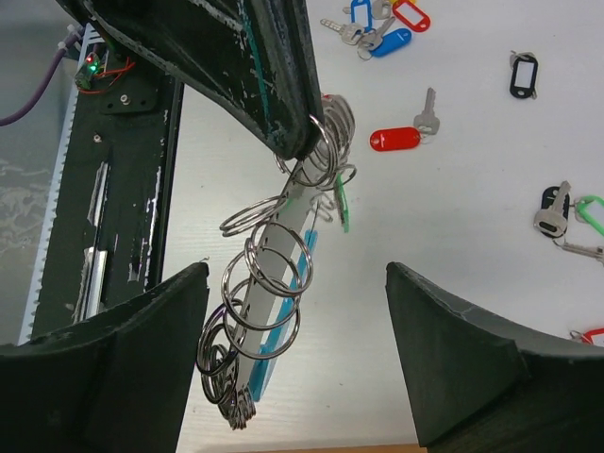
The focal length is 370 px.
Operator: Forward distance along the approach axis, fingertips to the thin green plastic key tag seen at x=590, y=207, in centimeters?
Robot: Around 13.2cm.
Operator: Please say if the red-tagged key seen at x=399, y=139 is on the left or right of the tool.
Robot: Right.
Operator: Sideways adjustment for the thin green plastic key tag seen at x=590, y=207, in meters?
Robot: Right 0.254m.
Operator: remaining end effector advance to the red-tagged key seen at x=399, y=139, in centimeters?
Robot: Around 21.1cm.
